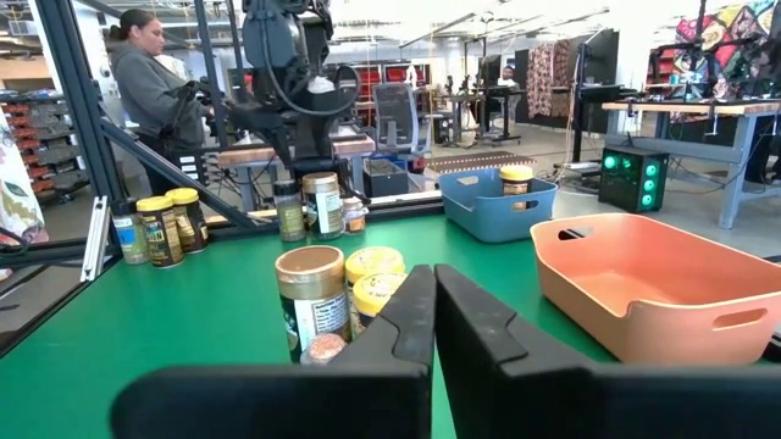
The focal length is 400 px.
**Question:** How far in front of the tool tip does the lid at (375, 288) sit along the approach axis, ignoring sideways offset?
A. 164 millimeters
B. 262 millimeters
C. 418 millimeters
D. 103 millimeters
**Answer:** A

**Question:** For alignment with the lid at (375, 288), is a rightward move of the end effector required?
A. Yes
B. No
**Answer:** B

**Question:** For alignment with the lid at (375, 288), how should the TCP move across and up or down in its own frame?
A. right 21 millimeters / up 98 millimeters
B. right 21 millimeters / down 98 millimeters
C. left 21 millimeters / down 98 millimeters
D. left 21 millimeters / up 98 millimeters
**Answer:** C

